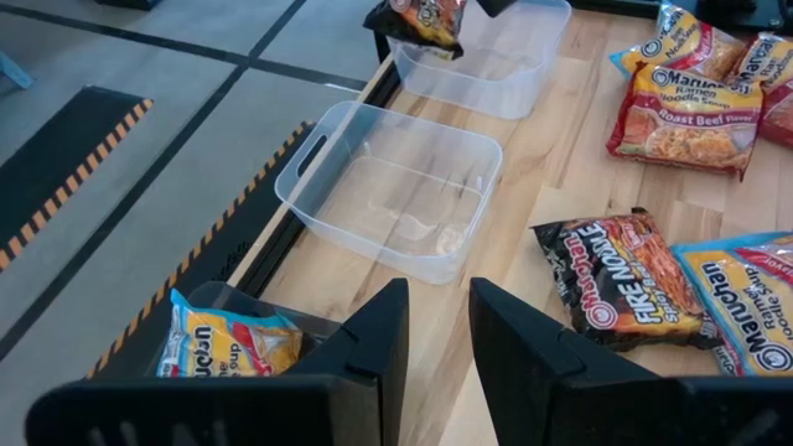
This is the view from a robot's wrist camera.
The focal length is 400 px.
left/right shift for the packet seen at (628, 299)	0.181 metres to the right.
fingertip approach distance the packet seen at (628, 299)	0.197 metres.
